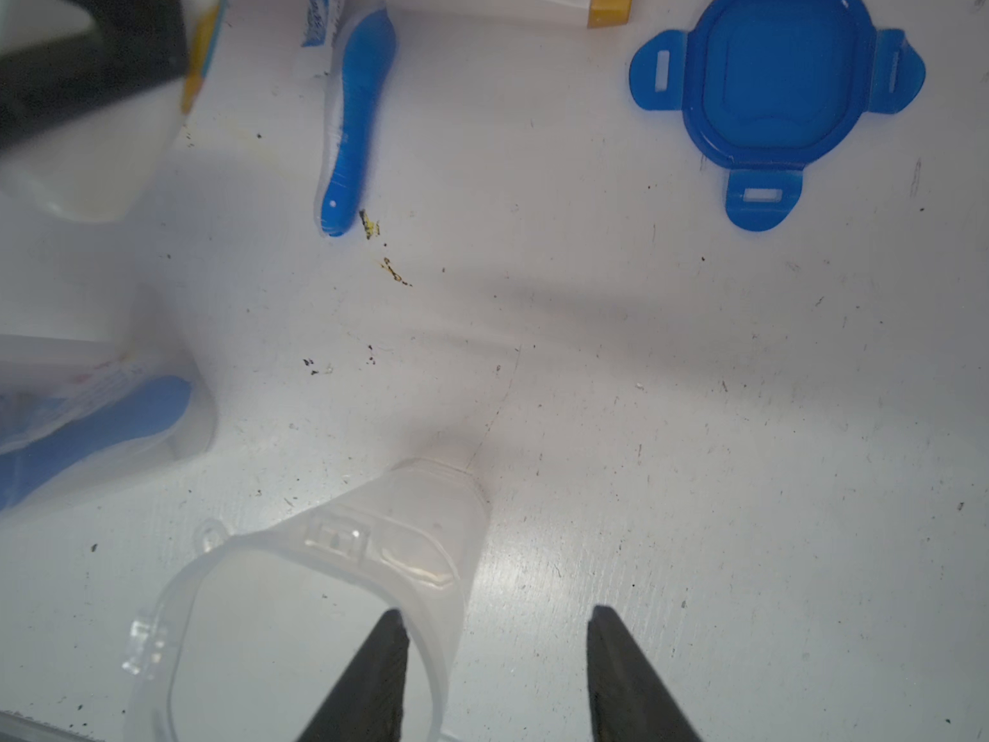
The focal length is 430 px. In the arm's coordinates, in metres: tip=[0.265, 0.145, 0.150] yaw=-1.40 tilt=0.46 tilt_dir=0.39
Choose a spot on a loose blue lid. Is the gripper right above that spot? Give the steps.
Loose blue lid: at (774, 86)
Spot straight below the gripper: (506, 488)
Gap right in the picture ≈ 0.120 m
Gap up in the picture ≈ 0.180 m
Picture right, in the arm's axes = (cos(yaw), sin(yaw)) = (cos(-1.40), sin(-1.40)) = (0.170, -0.985)
Picture up, in the arm's axes = (-sin(yaw), cos(yaw)) = (0.985, 0.170)
Move = gap right × picture right + gap up × picture up = 0.120 × (0.170, -0.985) + 0.180 × (0.985, 0.170) = (0.198, -0.088) m
Goal = tip + move = (0.265, 0.145) + (0.198, -0.088) = (0.463, 0.057) m
Distance to move = √(0.198² + (-0.088)²) = 0.217 m
Lined up (within 0.02 m)? 0.217 ≥ 0.02, so no
